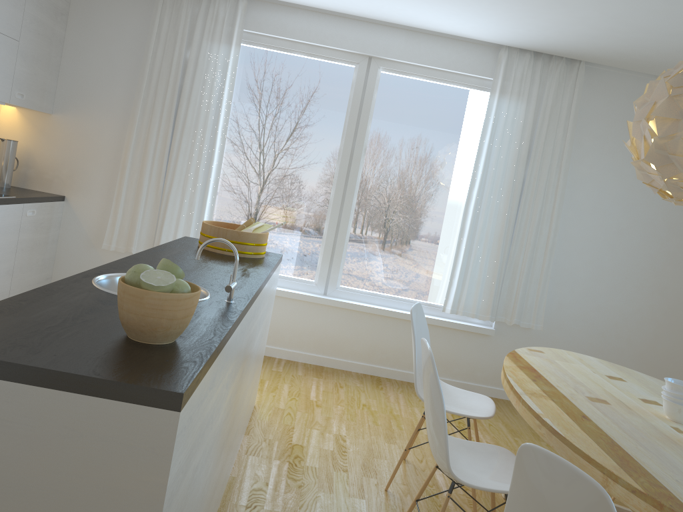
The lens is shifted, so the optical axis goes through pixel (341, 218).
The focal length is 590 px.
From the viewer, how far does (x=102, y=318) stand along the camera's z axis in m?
1.60

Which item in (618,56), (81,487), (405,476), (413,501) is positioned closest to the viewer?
(81,487)

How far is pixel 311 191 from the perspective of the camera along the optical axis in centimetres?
469

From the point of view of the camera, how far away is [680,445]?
2161 mm

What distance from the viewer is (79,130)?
4545mm

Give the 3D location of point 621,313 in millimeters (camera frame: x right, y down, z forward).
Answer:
(2224, 755, 4691)

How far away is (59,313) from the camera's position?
157 centimetres

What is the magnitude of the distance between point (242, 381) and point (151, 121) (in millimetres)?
2657

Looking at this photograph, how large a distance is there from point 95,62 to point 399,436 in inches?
138

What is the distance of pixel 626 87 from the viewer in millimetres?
4590

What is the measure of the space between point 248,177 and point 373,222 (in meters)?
1.06

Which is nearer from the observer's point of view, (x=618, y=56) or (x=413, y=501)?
(x=413, y=501)

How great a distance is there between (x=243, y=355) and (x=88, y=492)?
1.09 meters

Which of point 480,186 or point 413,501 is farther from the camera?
point 480,186

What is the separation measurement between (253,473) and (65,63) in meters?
3.40

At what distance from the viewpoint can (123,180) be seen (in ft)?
14.7

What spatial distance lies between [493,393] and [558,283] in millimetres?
1013

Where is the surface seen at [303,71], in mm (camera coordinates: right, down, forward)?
(-296, -1161, 4637)

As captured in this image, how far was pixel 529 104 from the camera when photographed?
4527 millimetres

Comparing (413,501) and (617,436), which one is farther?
(413,501)

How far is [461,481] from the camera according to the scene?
6.80 feet

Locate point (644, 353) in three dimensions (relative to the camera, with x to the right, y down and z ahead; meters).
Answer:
(2.42, 1.07, 4.71)

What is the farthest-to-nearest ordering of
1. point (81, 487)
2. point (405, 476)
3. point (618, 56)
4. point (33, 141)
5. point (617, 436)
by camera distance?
1. point (33, 141)
2. point (618, 56)
3. point (405, 476)
4. point (617, 436)
5. point (81, 487)
